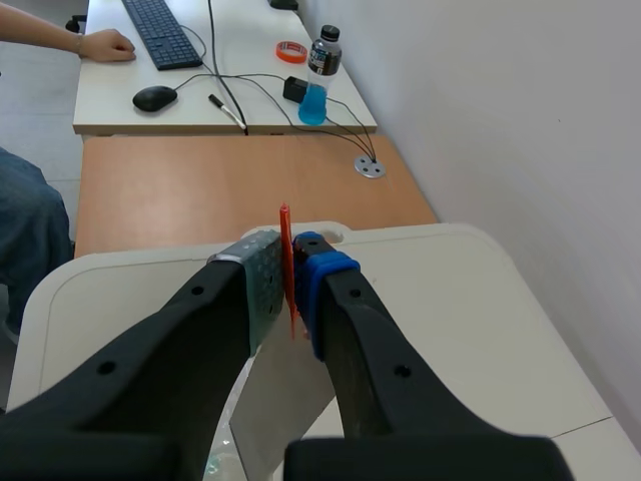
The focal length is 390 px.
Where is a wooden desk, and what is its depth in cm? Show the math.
Location: (199, 189)
Edge pixels: (79, 197), (407, 167)
Size in pixels = √((407 - 79)² + (197 - 167)²) = 329 px
Physical size ≈ 69.1 cm
Depth = focal length × physical size / size in pixels = 390 × 69.1 / 329 = 81.9 cm
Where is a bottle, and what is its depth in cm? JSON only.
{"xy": [317, 75], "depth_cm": 88.2}
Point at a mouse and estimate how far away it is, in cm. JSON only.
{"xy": [155, 97], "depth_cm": 85.5}
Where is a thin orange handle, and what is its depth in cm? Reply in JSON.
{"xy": [285, 257], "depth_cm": 12.5}
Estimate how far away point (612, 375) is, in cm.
54.4
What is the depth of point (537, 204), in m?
0.624
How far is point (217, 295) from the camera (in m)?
0.088
